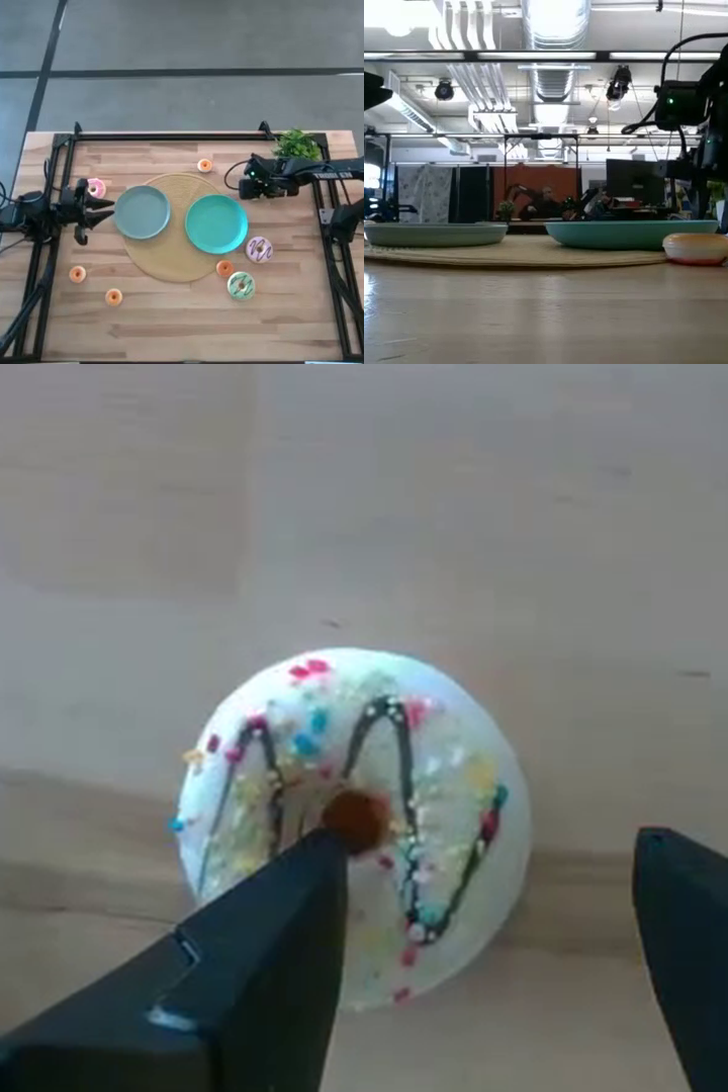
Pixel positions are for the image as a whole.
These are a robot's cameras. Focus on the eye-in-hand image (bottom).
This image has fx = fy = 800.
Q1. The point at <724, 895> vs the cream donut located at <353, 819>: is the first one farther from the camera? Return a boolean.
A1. false

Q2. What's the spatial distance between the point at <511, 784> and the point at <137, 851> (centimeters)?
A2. about 6.1 cm

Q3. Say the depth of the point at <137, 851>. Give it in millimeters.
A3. about 131 mm

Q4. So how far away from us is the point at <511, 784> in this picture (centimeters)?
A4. about 11.4 cm

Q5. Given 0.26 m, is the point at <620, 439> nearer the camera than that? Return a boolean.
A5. true

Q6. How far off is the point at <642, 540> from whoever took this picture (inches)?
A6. about 4.4 in

